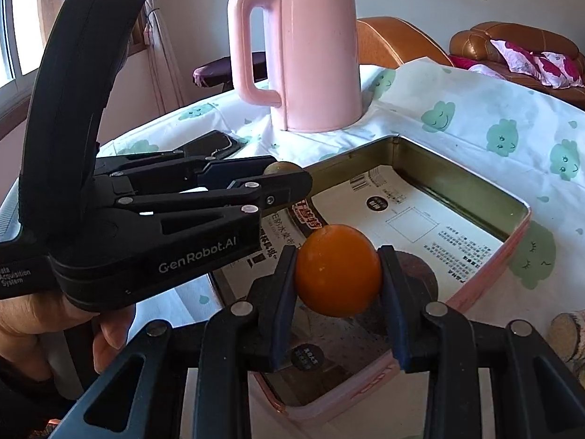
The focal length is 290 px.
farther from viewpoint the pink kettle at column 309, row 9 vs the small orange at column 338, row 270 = The pink kettle.
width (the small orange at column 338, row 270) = 3.1 cm.
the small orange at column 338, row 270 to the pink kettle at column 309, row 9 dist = 31.5 cm.
